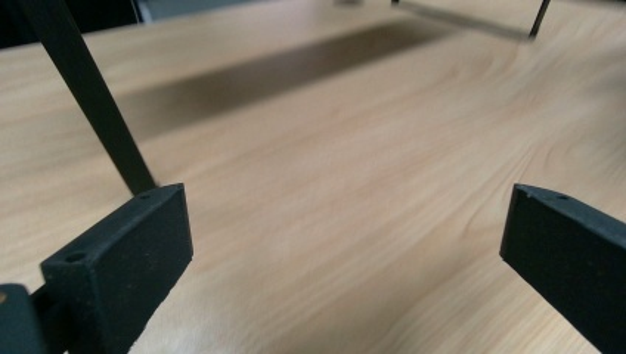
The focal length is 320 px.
the rack leg at (95, 103) distance from viewpoint: 152 mm
point (533, 337) distance from viewpoint: 117 mm
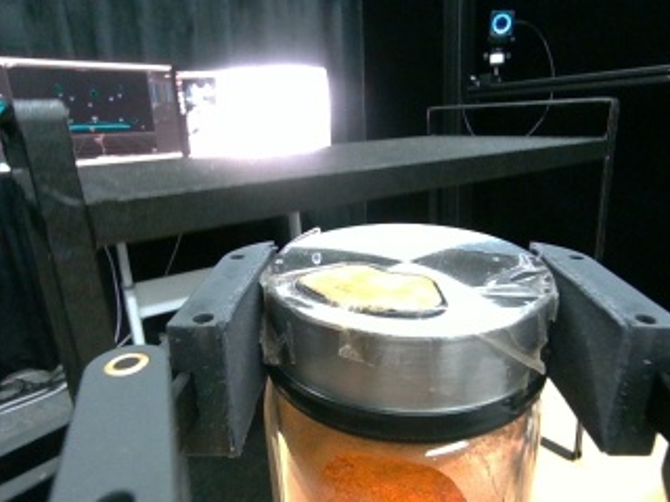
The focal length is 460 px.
point (139, 30) distance from viewpoint: 1834 mm
point (518, 224) distance from viewpoint: 1413 mm
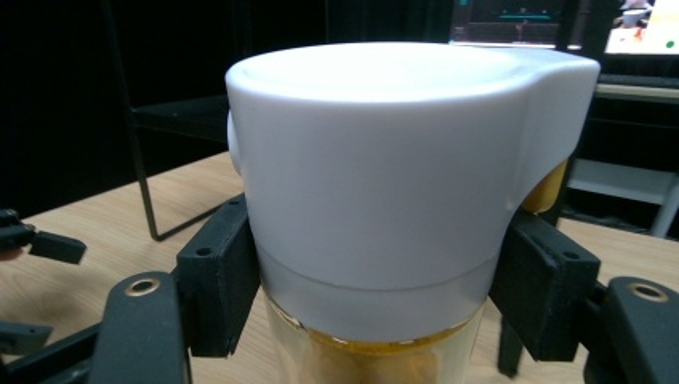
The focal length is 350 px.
point (614, 140) distance from viewpoint: 1323 mm
point (32, 69) distance from viewpoint: 834 mm
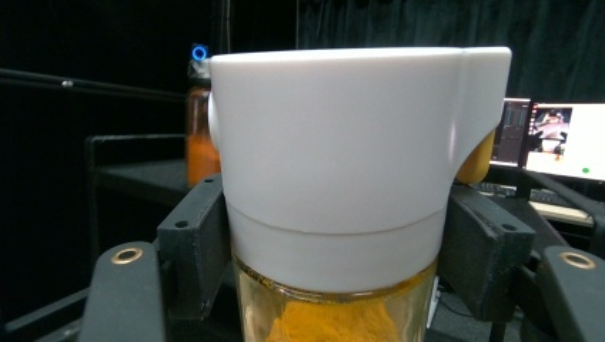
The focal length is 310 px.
the white lid at (343, 164) distance from viewpoint: 58 mm
the lit monitor at (552, 140) distance from viewpoint: 1414 mm
